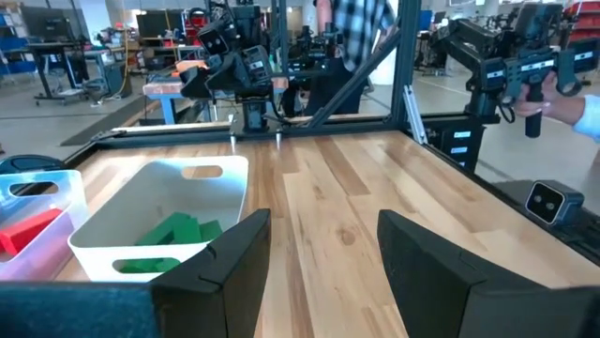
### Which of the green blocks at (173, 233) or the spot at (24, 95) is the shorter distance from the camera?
The green blocks at (173, 233).

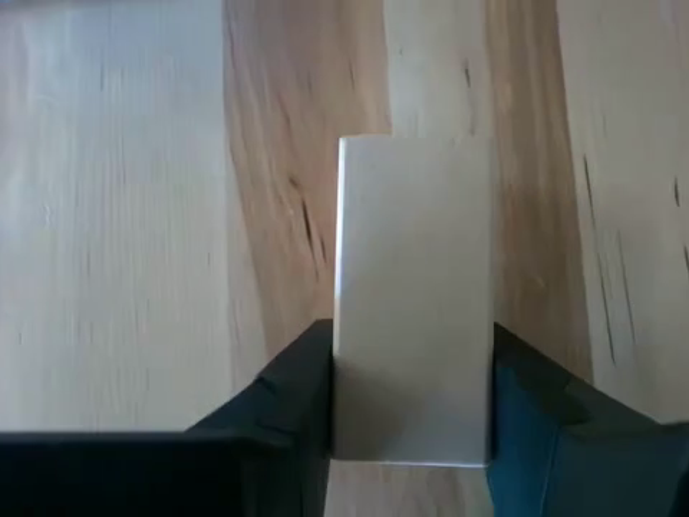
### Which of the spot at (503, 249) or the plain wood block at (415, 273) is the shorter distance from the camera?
The plain wood block at (415, 273).

